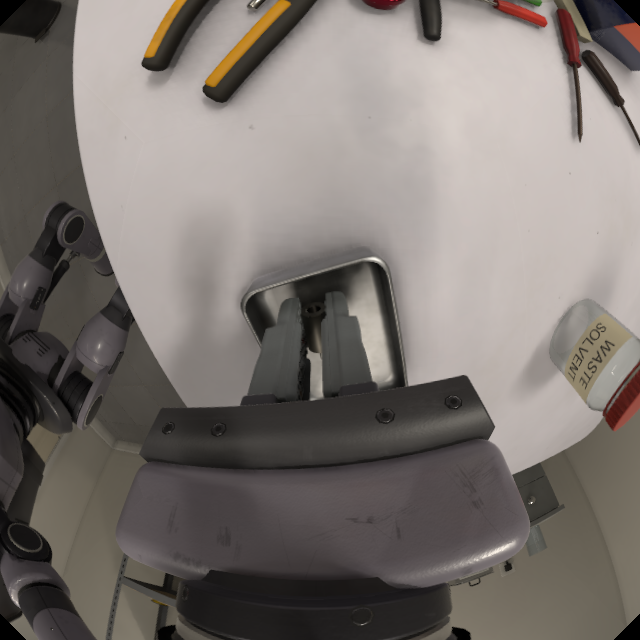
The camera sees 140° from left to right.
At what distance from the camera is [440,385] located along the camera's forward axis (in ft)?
0.206

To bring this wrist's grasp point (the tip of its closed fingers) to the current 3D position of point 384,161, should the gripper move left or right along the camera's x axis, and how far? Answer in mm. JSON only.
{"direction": "right", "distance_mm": 38}

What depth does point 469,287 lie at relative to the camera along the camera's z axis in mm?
162

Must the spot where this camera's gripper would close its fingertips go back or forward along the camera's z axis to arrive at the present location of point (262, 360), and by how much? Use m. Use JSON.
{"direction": "back", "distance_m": 0.052}

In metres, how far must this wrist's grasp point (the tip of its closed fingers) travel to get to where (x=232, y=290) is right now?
0.058

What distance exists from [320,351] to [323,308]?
2.5 cm

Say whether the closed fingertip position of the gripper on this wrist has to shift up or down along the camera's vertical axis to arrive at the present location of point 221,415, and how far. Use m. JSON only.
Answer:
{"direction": "down", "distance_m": 0.029}

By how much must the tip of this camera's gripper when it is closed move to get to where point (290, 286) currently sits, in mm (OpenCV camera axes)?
(-16, -18, 6)

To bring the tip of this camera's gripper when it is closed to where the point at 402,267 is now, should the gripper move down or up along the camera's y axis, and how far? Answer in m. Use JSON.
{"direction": "up", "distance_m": 0.030}

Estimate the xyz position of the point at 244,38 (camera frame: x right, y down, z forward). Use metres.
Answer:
(-0.038, -0.140, 0.071)

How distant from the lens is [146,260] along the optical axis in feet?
0.491

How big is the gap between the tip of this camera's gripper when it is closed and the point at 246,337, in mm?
60

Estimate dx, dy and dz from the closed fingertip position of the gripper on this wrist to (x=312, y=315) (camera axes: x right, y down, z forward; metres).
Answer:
(-0.002, 0.000, -0.016)

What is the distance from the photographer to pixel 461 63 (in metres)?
0.084

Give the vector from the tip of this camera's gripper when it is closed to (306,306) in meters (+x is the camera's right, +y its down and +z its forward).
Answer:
(-0.005, -0.005, -0.007)

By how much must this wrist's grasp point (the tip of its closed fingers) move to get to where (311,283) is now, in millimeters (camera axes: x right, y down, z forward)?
(-3, -20, 5)

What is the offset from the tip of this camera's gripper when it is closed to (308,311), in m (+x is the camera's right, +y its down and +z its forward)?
(-0.004, -0.002, -0.007)

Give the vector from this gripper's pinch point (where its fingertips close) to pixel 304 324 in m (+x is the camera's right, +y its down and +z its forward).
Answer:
(-0.006, 0.005, -0.011)
